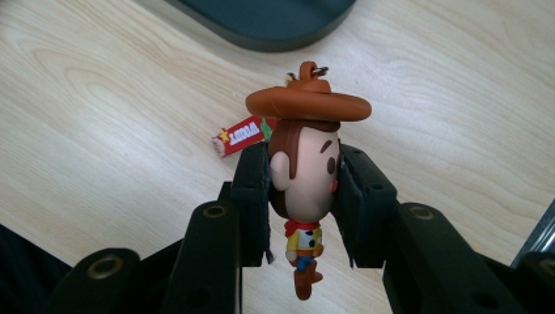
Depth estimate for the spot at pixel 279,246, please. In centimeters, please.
Maybe 23.7 centimeters.
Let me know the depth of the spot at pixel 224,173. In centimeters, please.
Approximately 23.6 centimeters.
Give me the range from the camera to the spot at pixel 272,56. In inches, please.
Looks like 9.2 inches.
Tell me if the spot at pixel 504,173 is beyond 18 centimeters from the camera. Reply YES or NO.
YES.
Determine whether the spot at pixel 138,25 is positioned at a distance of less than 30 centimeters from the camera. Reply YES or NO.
YES.
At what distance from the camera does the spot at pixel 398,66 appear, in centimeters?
23.3 centimeters, roughly.
